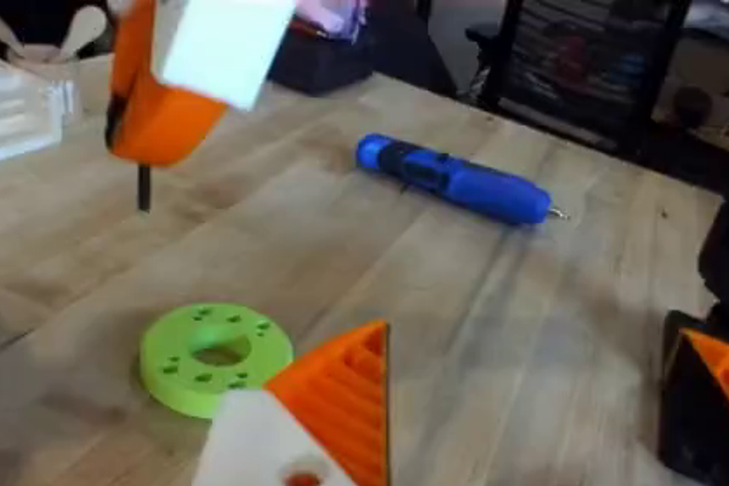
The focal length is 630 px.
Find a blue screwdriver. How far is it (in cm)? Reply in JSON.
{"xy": [493, 192], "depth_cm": 64.2}
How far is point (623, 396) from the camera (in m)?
0.468
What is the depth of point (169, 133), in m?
0.227
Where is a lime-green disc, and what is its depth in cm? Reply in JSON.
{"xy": [218, 347], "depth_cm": 40.1}
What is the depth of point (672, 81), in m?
2.060
